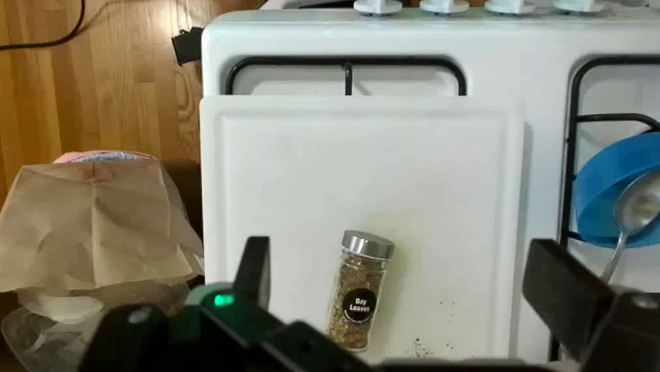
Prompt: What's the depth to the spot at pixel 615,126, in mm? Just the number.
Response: 495

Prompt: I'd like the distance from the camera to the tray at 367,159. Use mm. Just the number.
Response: 430

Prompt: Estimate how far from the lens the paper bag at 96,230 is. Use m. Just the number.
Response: 0.59

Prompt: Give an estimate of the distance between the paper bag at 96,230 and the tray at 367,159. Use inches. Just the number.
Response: 15

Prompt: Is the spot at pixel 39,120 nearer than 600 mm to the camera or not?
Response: no

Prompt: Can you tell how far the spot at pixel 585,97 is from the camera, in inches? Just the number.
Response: 19

